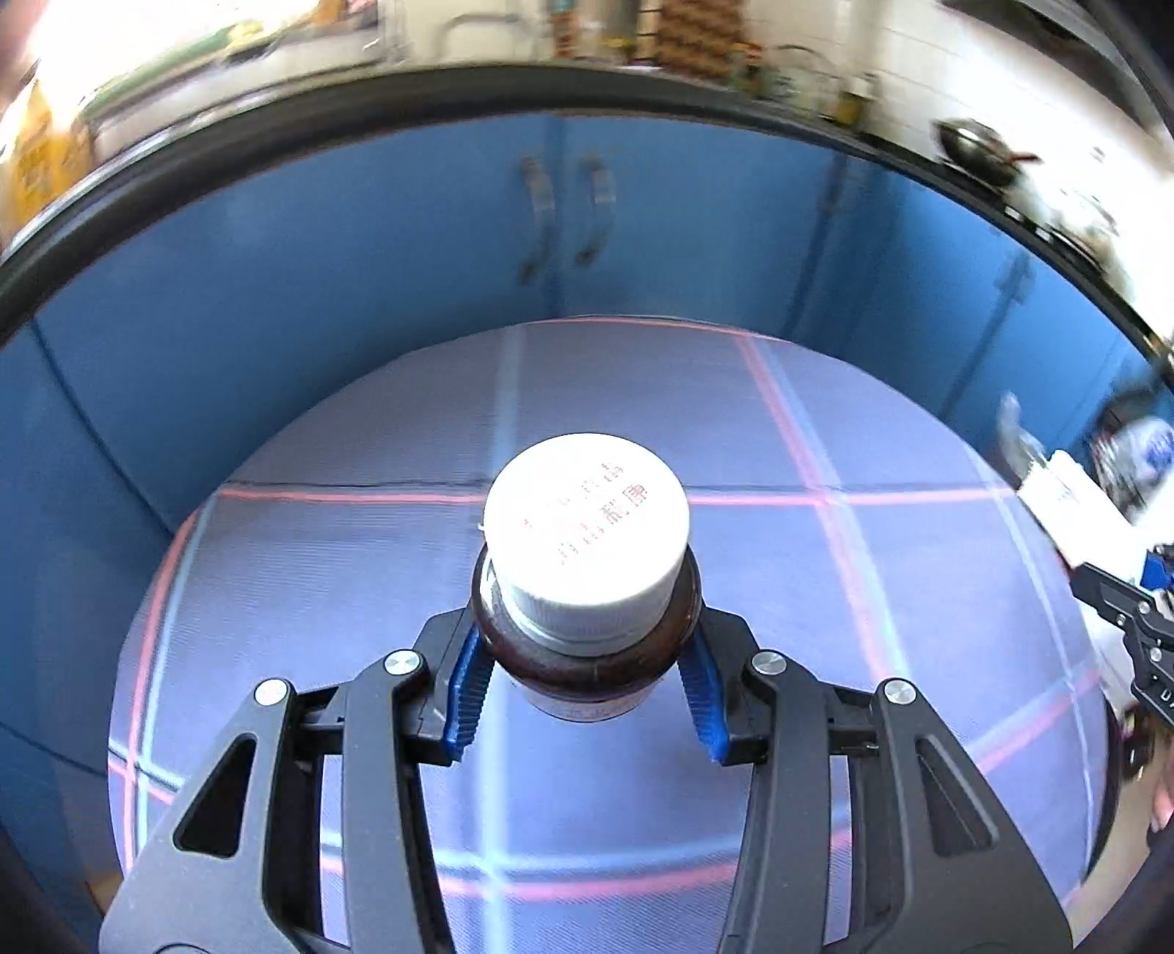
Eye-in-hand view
From where the picture was taken, the white cap @ 585,514 is about 67 mm away.
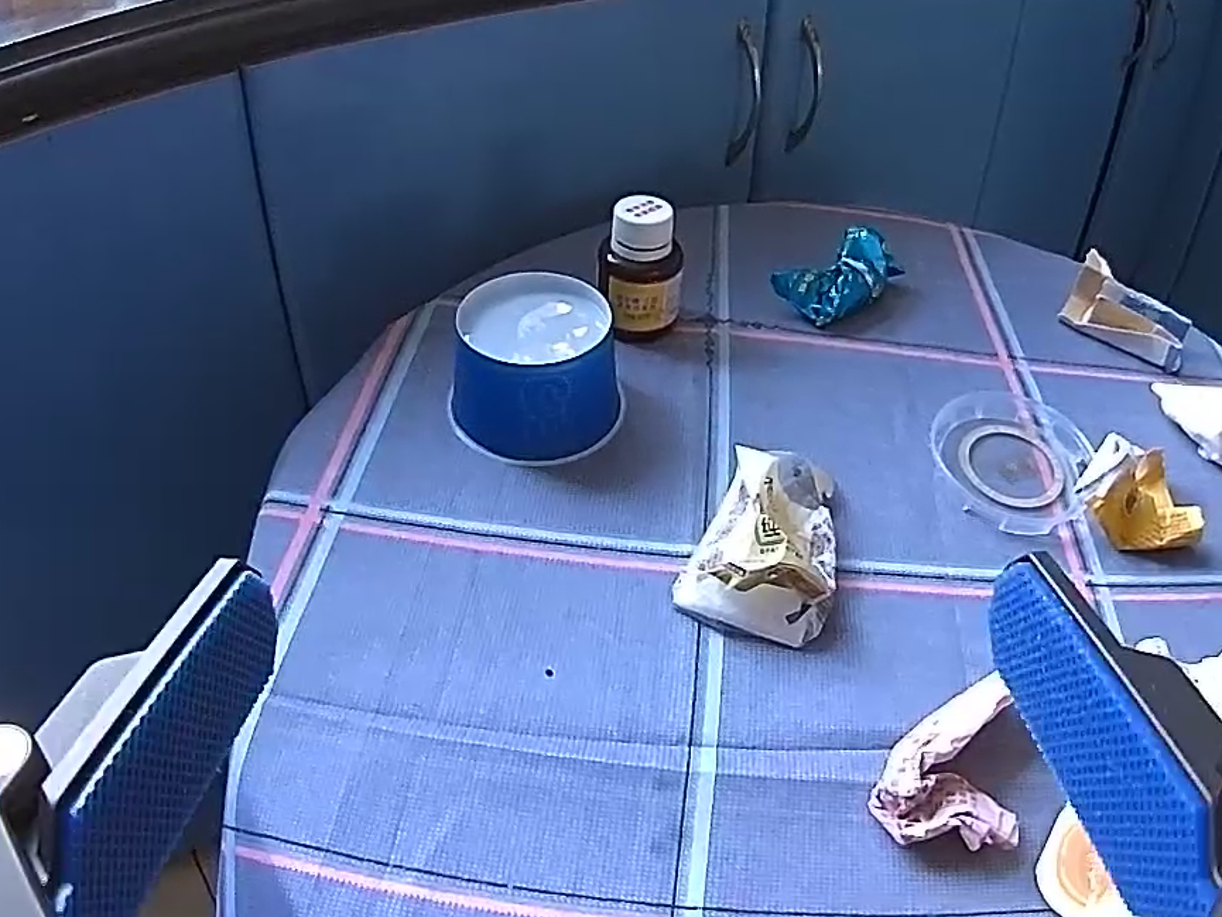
From where the picture was taken, the brown pill bottle @ 637,263 is about 439 mm away.
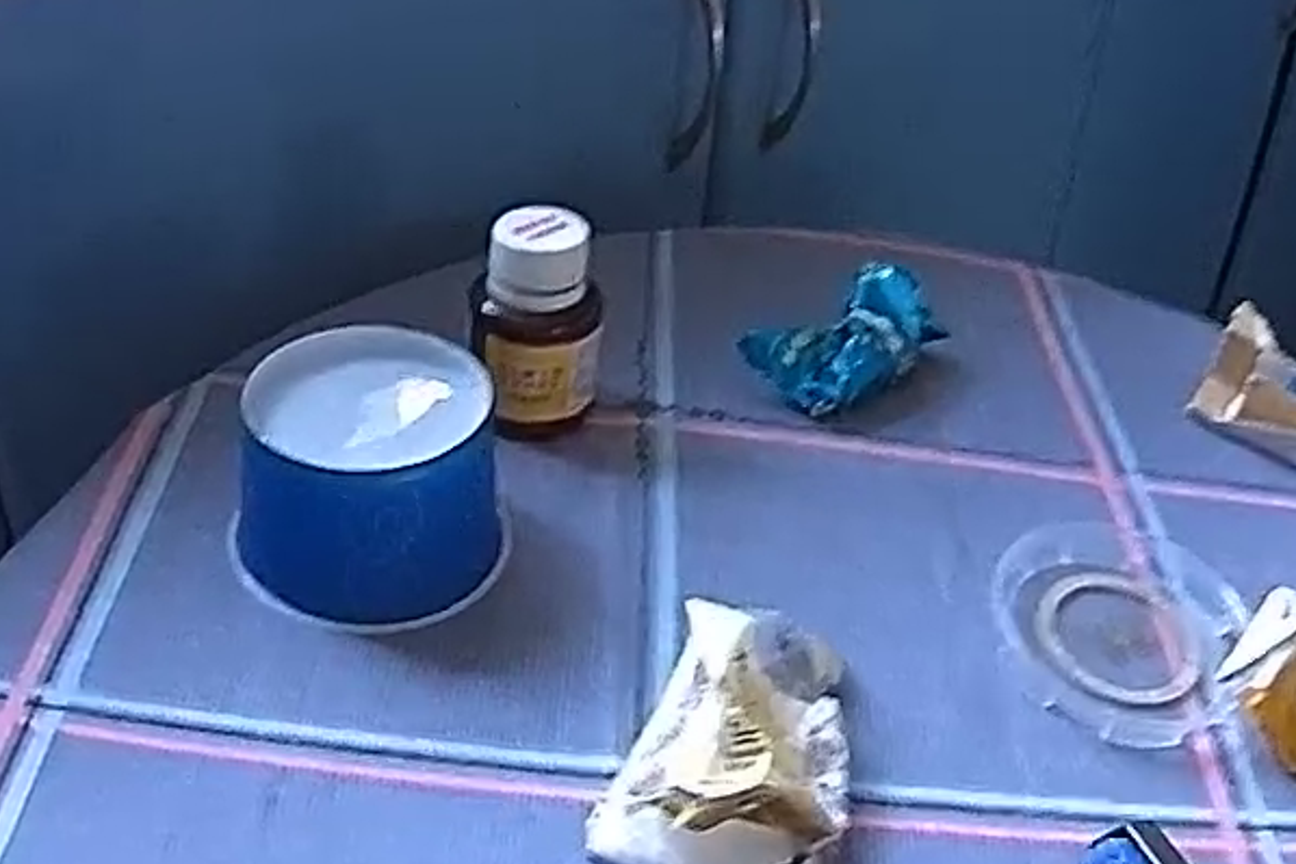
From where the picture was taken, the blue paper cup @ 369,429 is about 365 mm away.
